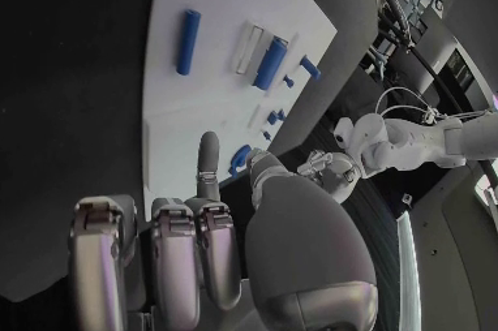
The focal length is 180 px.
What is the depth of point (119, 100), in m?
0.144
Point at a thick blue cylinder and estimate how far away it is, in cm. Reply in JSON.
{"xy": [192, 18], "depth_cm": 12.3}
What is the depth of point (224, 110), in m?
0.268
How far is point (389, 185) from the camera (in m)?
2.310
